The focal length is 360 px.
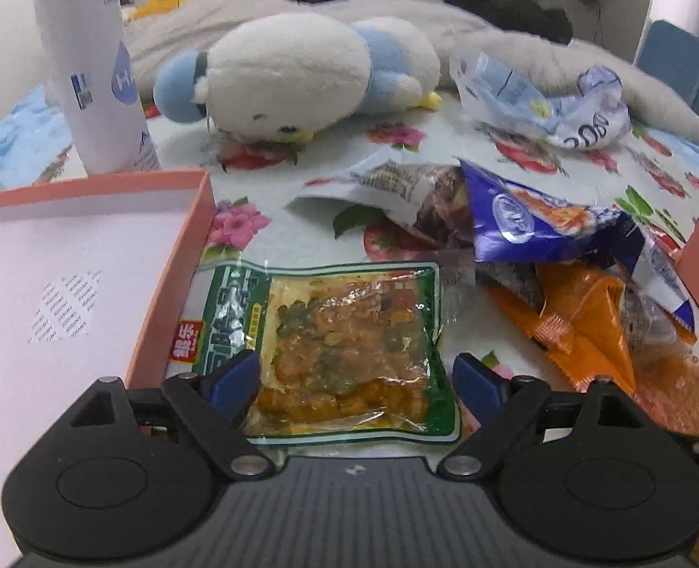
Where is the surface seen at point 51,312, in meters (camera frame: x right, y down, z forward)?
(-0.178, 0.018, 0.160)

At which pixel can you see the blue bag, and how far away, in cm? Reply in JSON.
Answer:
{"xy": [541, 221], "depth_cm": 14.1}

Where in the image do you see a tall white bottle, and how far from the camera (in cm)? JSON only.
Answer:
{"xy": [97, 68], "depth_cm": 15.1}

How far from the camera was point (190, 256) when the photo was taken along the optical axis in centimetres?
18.3

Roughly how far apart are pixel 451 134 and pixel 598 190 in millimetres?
158

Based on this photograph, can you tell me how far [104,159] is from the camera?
0.656 feet

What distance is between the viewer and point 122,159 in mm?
207

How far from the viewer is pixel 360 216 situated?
229mm

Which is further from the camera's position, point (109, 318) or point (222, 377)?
point (109, 318)

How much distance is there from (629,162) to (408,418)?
453 millimetres

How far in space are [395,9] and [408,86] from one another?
0.20 meters

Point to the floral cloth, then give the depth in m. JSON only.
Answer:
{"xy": [285, 164], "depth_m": 0.268}

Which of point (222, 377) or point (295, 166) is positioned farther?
point (295, 166)

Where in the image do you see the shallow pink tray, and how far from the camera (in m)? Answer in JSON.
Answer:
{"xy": [164, 284], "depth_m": 0.150}

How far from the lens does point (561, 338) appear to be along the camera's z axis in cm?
15.4

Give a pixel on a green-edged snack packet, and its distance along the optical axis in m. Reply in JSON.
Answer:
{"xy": [328, 348], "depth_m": 0.160}

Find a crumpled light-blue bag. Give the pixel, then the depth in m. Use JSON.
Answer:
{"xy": [541, 101], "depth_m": 0.353}

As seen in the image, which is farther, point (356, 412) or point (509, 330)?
point (509, 330)

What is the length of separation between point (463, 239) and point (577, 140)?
10.15 inches

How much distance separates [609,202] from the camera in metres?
0.27

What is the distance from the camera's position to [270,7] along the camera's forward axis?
49.4cm

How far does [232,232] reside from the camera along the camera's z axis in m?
0.22

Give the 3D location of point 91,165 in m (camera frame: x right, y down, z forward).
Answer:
(-0.187, -0.084, 0.201)
